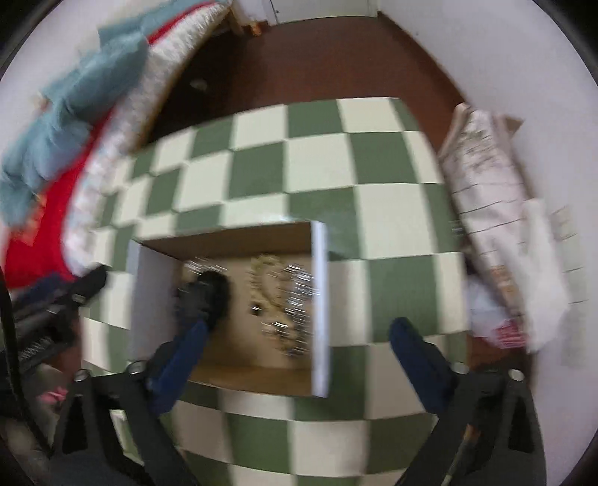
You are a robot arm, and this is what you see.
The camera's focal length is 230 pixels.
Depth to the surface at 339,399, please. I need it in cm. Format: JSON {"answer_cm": 18.7}
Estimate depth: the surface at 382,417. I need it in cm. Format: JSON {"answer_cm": 17.3}
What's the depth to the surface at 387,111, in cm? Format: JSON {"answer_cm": 25.5}
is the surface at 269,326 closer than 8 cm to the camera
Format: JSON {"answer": false}
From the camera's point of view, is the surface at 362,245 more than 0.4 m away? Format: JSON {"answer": false}
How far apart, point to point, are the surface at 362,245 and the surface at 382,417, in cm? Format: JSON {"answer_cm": 17.6}
